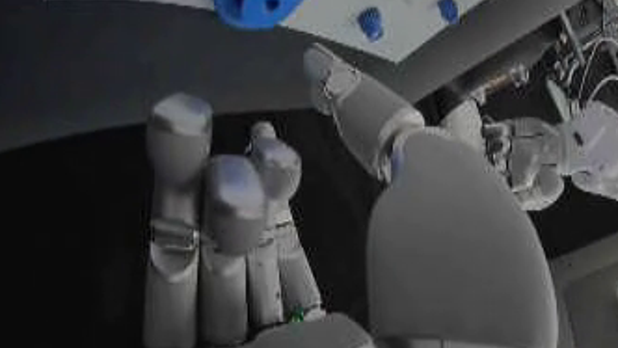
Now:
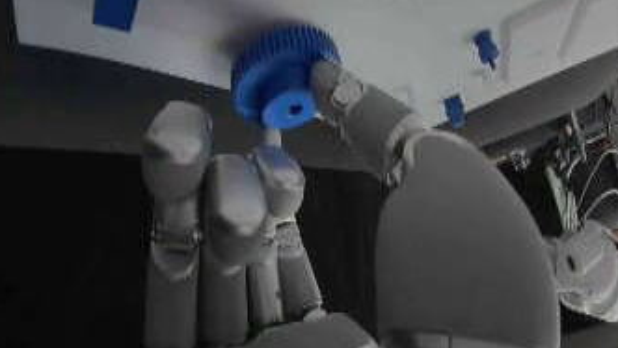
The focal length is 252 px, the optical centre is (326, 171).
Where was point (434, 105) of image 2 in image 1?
[429, 8]
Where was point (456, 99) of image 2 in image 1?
[449, 0]
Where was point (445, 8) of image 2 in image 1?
out of view
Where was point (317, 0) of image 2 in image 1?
out of view
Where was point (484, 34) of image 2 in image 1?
out of view
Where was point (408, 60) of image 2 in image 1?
out of view
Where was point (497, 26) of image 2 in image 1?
out of view
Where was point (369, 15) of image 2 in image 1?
out of view
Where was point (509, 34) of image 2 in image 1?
out of view
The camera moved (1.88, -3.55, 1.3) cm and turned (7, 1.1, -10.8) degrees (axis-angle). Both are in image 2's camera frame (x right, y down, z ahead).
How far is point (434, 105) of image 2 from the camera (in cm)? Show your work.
Match in image 1: (429, 8)
Lens distortion: too large to triangulate
Depth ≈ 25.5 cm
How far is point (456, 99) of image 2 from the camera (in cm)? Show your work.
Match in image 1: (449, 0)
Lens distortion: too large to triangulate
Depth ≈ 23.6 cm
